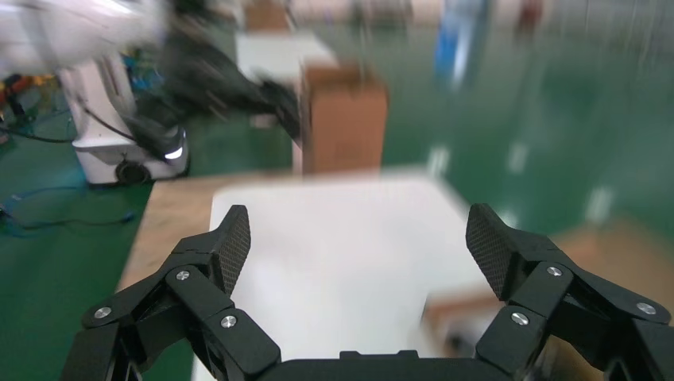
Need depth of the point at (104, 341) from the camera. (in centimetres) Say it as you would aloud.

Eight centimetres.

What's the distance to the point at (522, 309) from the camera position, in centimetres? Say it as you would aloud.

Eight centimetres.

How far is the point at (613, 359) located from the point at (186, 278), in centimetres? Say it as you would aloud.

Twelve centimetres.

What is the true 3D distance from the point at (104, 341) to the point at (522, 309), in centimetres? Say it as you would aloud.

Ten centimetres.

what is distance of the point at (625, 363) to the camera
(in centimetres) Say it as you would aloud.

Eight centimetres.

